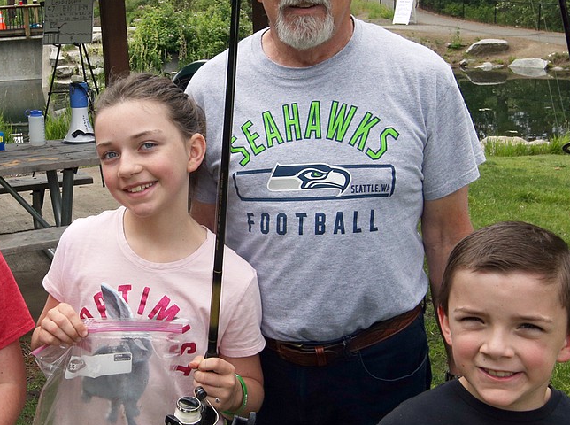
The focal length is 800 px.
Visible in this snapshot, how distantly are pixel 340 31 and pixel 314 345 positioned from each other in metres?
0.72

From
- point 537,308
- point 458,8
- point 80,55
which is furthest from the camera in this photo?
point 458,8

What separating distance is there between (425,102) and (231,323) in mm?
665

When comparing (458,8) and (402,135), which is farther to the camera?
(458,8)

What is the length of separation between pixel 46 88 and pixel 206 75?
843 inches

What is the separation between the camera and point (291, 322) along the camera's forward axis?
183 cm

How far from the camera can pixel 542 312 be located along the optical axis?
4.51ft

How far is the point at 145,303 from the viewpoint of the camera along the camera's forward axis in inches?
64.7

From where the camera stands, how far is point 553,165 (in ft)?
31.3

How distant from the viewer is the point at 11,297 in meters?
1.65

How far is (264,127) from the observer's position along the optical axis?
182cm

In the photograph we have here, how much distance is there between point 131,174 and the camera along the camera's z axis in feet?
5.31

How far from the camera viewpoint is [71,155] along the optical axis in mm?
5307

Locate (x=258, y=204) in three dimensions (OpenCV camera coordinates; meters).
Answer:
(-0.06, -0.02, 1.81)

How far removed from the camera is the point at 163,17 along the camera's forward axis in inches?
751

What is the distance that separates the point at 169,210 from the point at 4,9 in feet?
70.5

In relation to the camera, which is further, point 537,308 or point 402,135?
point 402,135

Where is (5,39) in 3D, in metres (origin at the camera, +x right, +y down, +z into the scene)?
(-8.30, -5.16, 23.27)

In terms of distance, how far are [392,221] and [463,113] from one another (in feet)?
0.99

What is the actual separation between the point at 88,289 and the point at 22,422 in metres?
2.32

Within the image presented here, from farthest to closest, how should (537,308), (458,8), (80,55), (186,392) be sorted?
(458,8)
(80,55)
(186,392)
(537,308)

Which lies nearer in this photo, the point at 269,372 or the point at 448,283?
the point at 448,283

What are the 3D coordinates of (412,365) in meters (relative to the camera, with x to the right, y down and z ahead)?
(0.30, 0.37, 1.95)
